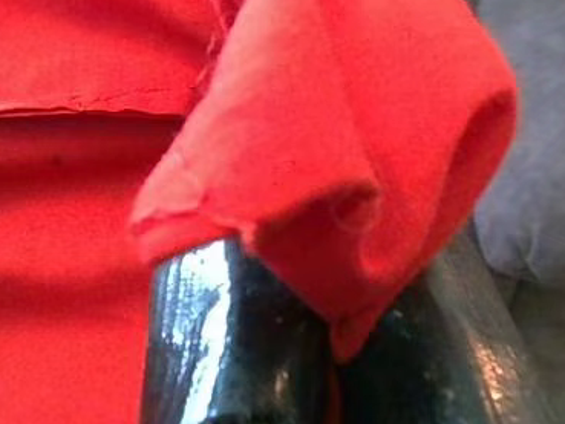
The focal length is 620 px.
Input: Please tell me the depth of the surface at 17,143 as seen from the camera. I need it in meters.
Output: Approximately 0.094m
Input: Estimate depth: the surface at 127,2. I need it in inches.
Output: Approximately 3.4in
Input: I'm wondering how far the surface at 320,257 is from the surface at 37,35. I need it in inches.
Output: Approximately 2.2in
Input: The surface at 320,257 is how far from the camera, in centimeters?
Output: Approximately 7.0cm
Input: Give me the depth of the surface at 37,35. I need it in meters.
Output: Approximately 0.090m
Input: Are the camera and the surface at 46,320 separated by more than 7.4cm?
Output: Yes
